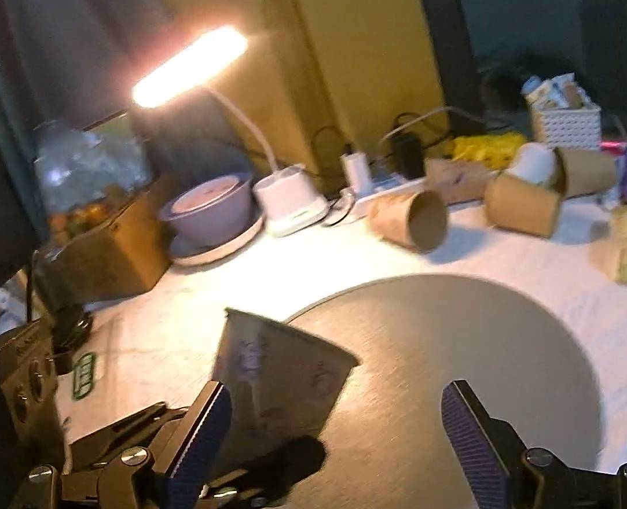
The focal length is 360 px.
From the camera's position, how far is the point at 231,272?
501 millimetres

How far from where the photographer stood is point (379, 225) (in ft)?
1.387

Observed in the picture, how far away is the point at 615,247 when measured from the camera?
0.802 ft

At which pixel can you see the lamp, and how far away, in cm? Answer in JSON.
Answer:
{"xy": [289, 203], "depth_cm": 56.7}

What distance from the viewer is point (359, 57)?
18.49 inches

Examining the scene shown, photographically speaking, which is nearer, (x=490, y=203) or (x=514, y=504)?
(x=514, y=504)

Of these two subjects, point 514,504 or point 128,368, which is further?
point 128,368

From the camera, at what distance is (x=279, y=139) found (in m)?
0.549

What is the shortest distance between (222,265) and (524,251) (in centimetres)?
41.2

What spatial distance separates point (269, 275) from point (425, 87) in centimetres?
36.7

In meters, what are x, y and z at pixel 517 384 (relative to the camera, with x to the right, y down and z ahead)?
(0.147, 0.091, 0.213)

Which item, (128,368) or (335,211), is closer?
(128,368)

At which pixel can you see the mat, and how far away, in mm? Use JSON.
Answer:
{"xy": [456, 346], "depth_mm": 266}

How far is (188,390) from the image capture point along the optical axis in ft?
1.073

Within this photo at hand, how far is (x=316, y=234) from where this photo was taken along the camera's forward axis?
518 millimetres

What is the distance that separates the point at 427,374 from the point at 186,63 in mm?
418

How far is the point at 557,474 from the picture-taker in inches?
2.13

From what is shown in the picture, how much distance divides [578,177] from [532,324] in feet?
0.787

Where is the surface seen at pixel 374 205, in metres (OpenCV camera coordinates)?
(0.075, -0.062, 0.434)

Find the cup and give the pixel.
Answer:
(277,375)
